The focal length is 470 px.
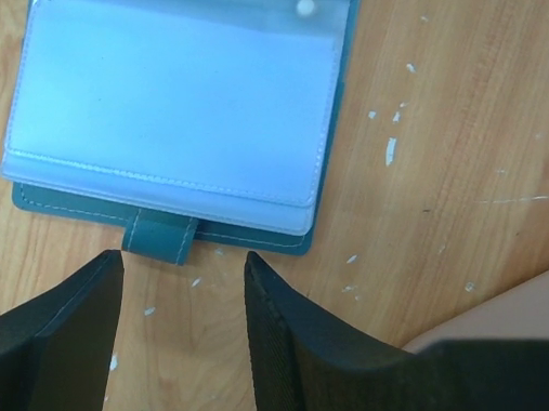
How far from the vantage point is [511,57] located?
0.155 m

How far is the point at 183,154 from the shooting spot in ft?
0.440

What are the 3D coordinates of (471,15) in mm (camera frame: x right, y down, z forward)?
(59, -58, 152)

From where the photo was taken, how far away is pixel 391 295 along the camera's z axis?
169 mm

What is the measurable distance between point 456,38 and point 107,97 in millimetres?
108

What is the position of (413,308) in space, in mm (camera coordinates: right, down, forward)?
(47, 36, 171)

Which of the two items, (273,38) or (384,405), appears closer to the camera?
(384,405)

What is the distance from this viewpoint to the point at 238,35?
0.136 m

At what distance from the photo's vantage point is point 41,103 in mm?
131

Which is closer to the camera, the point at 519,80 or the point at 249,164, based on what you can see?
the point at 249,164

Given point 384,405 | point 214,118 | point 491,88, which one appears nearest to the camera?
point 384,405

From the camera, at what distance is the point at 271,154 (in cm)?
13.6

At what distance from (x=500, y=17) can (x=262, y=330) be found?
122 millimetres

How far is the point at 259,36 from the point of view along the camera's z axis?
13.6 cm

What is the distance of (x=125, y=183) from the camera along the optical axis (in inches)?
5.22

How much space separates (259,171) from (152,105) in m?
0.037

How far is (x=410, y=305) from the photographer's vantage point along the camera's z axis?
17.1 cm

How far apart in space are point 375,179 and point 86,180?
0.304 feet

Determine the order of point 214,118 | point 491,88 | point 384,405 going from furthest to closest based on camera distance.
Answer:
point 491,88 > point 214,118 > point 384,405

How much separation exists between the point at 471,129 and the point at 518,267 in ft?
0.163

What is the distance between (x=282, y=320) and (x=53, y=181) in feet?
0.274

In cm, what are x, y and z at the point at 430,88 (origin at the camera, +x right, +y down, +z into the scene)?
(4.8, -3.7, 15.6)
